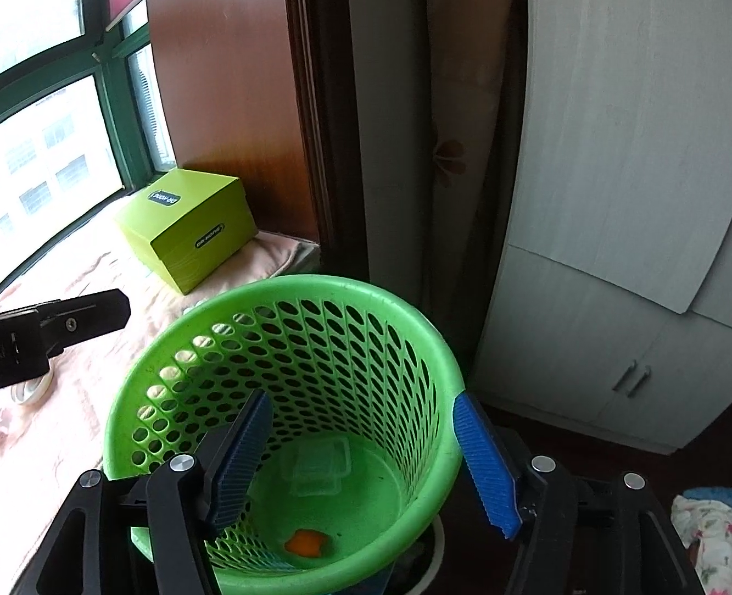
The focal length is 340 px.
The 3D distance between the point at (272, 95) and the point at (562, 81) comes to fifteen inches.
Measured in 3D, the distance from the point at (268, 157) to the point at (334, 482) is sixteen inches.
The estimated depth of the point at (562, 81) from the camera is thirteen inches.
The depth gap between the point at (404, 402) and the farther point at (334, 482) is three inches.
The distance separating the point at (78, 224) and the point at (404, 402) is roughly thirty-seven inches.
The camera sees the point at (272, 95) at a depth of thirteen inches.
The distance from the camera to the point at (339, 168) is fifteen inches.
